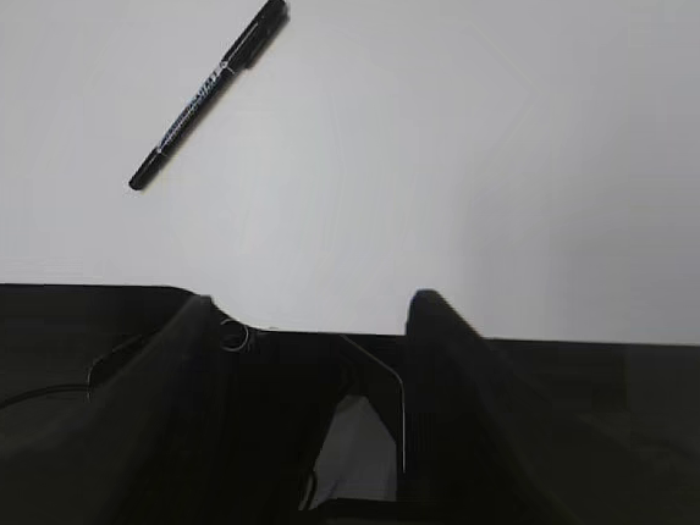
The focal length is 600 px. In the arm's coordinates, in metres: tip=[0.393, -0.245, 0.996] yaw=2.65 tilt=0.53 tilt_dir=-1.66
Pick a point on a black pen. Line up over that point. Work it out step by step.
Black pen: pixel (270, 17)
Spot straight below the gripper: (393, 280)
Offset right in the picture ~ -0.066 m
Offset up in the picture ~ 0.147 m
Picture right, in the arm's axes = (cos(yaw), sin(yaw)) = (cos(2.65), sin(2.65)) = (-0.882, 0.472)
Picture up, in the arm's axes = (-sin(yaw), cos(yaw)) = (-0.472, -0.882)
Move = offset right * picture right + offset up * picture up = -0.066 * (-0.882, 0.472) + 0.147 * (-0.472, -0.882) = (-0.011, -0.161) m
Goal = tip + move = (0.393, -0.245) + (-0.011, -0.161) = (0.382, -0.406) m
Distance to move = sqrt((-0.011)**2 + (-0.161)**2) = 0.161 m
Already lined up (within 0.02 m)? 0.161 >= 0.02, so no
